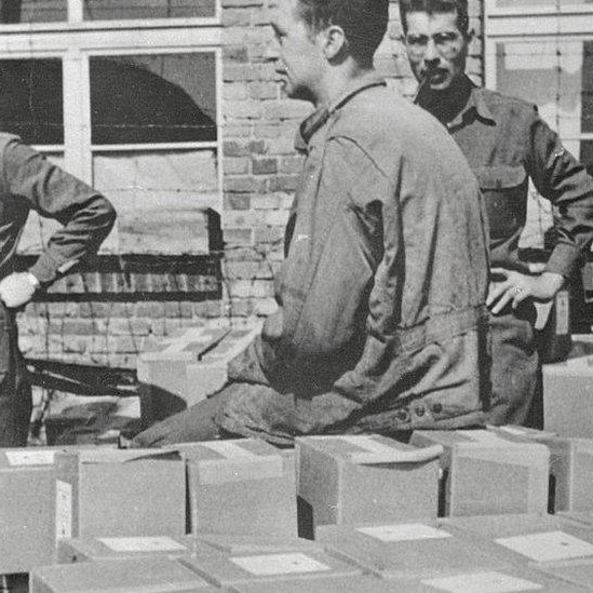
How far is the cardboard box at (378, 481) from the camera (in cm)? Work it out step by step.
Opposite edges: (297, 480), (441, 477)
Actual span ~ 34.3 cm
Span in pixels = sqrt((441 - 297)**2 + (480 - 477)**2) = 144 px
Focal length ~ 1180 px
Depth = focal length * actual span / span in pixels = 1180 * 34.3 / 144 = 281.1 cm
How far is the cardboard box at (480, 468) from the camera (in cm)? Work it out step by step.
Opposite edges: (413, 434), (547, 511)
Actual span ~ 37.7 cm
Span in pixels = sqrt((547 - 413)**2 + (511 - 434)**2) = 155 px
Depth = focal length * actual span / span in pixels = 1180 * 37.7 / 155 = 287.0 cm
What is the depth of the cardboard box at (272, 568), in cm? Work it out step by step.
Opposite edges: (197, 572), (351, 563)
Actual span ~ 29.3 cm
Span in pixels = sqrt((351 - 197)**2 + (572 - 563)**2) = 154 px
Depth = focal length * actual span / span in pixels = 1180 * 29.3 / 154 = 224.5 cm
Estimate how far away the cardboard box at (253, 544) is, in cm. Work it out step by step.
Opposite edges: (196, 544), (318, 546)
Actual span ~ 25.6 cm
Span in pixels = sqrt((318 - 196)**2 + (546 - 544)**2) = 122 px
Depth = focal length * actual span / span in pixels = 1180 * 25.6 / 122 = 247.6 cm
